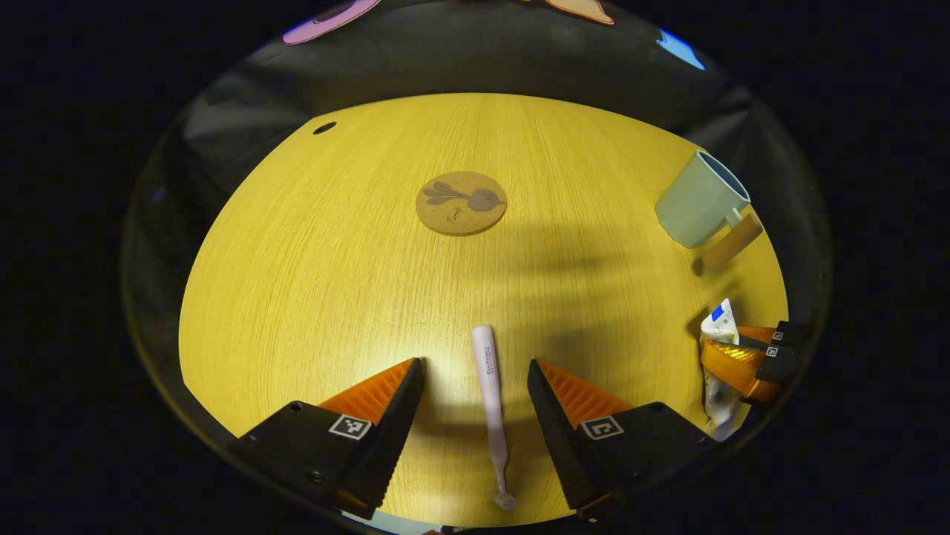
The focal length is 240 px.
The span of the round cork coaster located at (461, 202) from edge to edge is 86 mm.
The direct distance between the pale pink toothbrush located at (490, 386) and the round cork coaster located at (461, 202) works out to 175 mm.
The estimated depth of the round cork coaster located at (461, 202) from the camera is 211 mm.
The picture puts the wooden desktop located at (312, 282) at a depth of 180 mm.
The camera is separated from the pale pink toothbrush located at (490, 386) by 136 mm.
